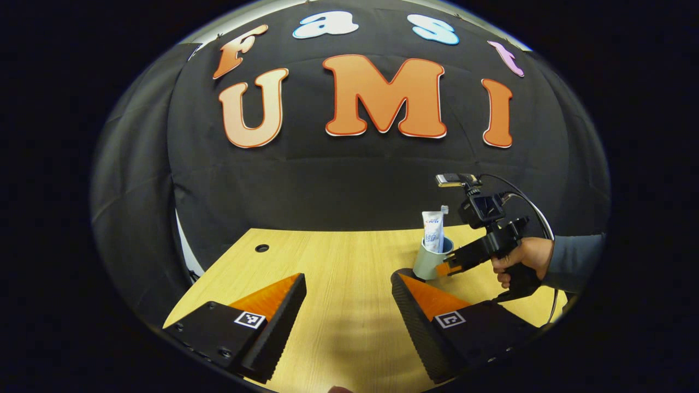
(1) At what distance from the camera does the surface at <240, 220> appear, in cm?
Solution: approx. 75.0 cm
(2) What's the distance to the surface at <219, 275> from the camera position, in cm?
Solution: approx. 40.8 cm
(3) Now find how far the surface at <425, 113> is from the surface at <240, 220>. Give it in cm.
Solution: approx. 94.4 cm
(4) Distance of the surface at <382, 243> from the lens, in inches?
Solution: approx. 24.7 in
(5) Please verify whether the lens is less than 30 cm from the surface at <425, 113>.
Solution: no
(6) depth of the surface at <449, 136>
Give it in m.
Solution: approx. 0.489 m
